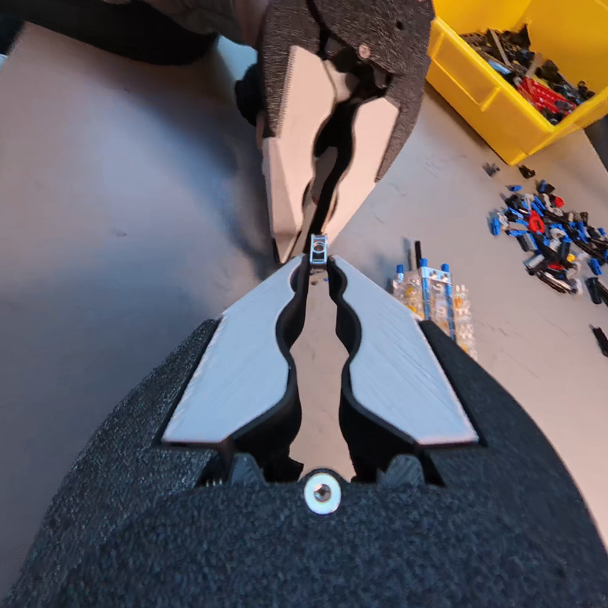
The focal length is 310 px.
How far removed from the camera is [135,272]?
0.580ft

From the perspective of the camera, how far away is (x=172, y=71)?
0.797 feet

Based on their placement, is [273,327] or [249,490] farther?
[273,327]

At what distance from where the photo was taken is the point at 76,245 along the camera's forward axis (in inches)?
6.89

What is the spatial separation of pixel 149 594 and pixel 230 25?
0.946 feet

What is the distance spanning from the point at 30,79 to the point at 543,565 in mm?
322

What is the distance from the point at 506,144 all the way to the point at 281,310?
1.054ft

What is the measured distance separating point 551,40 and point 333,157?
489 millimetres

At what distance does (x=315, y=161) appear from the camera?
0.677ft

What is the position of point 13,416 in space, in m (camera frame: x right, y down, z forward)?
(-0.121, 0.047, 0.142)

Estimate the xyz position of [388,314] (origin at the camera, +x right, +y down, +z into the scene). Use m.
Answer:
(0.027, 0.003, 0.098)

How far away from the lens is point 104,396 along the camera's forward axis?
0.497ft

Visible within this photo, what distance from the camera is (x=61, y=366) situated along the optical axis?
152mm

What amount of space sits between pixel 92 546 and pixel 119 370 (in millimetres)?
118

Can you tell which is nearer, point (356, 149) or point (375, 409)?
point (375, 409)

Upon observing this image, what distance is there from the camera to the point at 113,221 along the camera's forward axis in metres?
0.185

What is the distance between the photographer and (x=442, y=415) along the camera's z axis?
6.8 centimetres

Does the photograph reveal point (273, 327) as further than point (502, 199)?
No

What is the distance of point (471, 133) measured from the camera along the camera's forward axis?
0.313 meters

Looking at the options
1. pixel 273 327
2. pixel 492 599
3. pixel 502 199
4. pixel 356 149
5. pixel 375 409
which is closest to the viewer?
pixel 492 599

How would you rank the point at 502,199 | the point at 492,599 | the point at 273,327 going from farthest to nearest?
the point at 502,199
the point at 273,327
the point at 492,599

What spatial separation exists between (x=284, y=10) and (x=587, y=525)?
19.0 centimetres

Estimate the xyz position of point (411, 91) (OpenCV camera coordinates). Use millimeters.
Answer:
(60, -117, 166)
